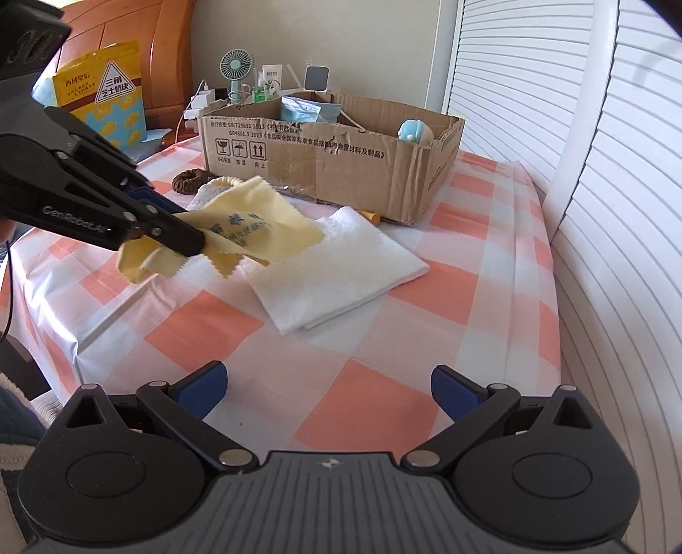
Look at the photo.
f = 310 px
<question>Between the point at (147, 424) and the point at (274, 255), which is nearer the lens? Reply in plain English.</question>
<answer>In the depth comparison of the point at (274, 255) and the point at (147, 424), the closer one is the point at (147, 424).</answer>
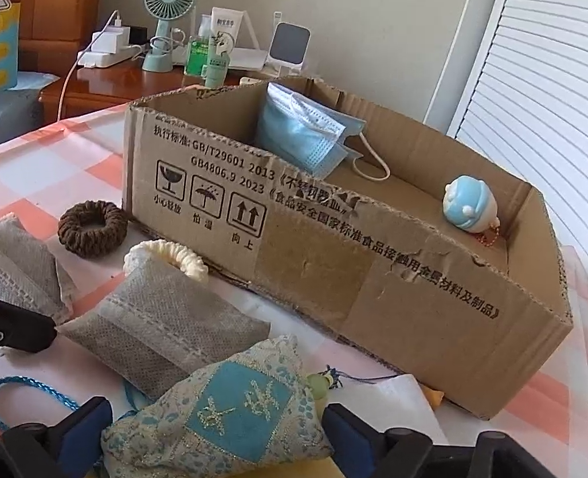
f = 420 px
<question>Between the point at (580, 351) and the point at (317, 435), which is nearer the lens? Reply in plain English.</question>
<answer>In the depth comparison of the point at (317, 435) and the point at (580, 351), the closer one is the point at (317, 435).</answer>
